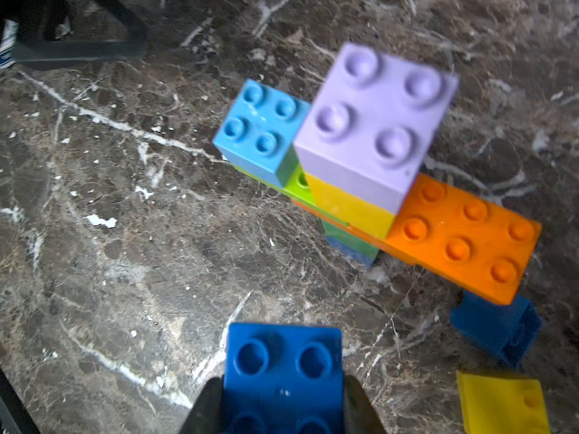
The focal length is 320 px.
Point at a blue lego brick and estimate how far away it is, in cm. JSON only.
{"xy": [282, 423], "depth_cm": 8.0}
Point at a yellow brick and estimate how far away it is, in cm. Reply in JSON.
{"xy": [504, 411], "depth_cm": 16.5}
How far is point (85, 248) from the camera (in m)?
0.277
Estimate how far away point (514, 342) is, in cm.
18.0
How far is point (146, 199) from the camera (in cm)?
27.5
